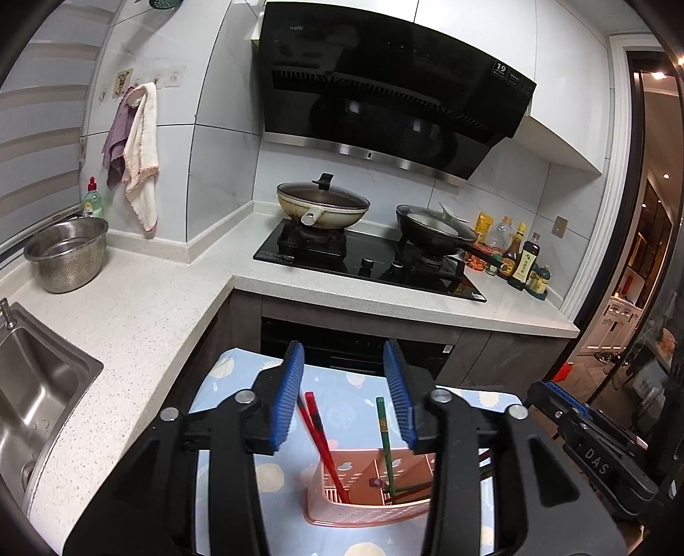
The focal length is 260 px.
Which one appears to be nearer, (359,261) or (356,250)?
(359,261)

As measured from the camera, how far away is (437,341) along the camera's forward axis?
74.5 centimetres

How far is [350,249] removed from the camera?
945mm

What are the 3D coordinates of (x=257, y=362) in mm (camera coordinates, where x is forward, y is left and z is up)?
(451, 157, -157)

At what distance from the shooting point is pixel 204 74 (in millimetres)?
406

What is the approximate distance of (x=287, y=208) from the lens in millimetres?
798

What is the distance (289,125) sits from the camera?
0.90 metres

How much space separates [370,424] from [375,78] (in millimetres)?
886

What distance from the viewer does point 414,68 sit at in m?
0.58

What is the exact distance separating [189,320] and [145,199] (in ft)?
1.19

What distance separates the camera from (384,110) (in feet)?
2.66

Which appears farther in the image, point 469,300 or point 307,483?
point 469,300

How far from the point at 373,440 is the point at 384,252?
0.73 meters

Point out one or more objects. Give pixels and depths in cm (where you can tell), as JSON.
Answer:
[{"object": "green chopstick", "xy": [381, 424], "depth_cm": 20.8}, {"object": "red chopsticks", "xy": [319, 432], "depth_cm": 19.6}, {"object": "basket", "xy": [364, 509]}]

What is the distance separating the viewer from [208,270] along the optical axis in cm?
60.8

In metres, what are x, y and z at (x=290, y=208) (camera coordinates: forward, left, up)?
(0.782, 0.163, 0.213)

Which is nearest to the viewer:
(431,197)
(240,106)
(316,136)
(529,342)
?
(240,106)

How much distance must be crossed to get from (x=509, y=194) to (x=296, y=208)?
1.07m
